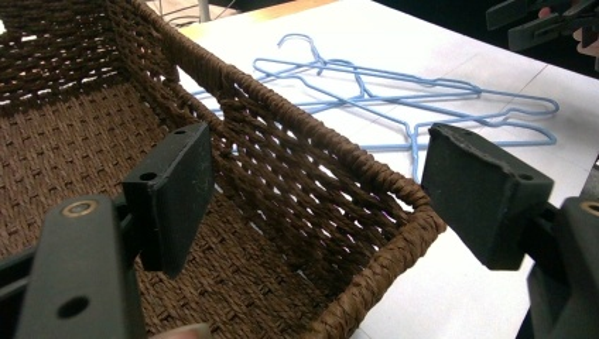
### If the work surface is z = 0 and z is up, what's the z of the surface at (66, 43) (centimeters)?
Its height is 5.5 cm.

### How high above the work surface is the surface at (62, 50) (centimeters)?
It's 4.8 cm up.

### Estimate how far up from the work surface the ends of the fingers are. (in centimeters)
The tips are 13.3 cm up.

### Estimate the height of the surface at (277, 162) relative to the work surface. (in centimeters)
It's 7.9 cm up.

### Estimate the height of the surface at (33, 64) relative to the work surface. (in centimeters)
It's 4.2 cm up.

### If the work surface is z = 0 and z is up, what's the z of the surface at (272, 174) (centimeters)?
It's 6.9 cm up.

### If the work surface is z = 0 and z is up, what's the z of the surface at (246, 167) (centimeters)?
It's 5.6 cm up.

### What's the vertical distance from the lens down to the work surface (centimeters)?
The camera is at 20.7 cm.

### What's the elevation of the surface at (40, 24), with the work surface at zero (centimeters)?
Its height is 7.6 cm.

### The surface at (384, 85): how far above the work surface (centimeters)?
It's 0.0 cm up.

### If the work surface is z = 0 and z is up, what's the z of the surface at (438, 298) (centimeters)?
Its height is 0.0 cm.

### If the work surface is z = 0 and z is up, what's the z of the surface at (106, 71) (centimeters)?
Its height is 1.7 cm.

